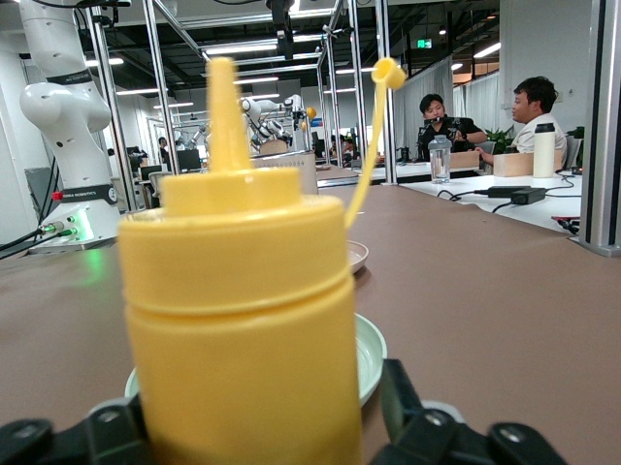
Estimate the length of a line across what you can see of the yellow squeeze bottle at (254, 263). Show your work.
True size: about 5.9 cm
Edge pixels: (120, 257), (349, 268)
Apparent size = sqrt((349 - 120)^2 + (268 - 257)^2) = 229 px
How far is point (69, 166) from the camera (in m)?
0.925
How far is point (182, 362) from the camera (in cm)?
8.9
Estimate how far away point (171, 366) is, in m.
0.090
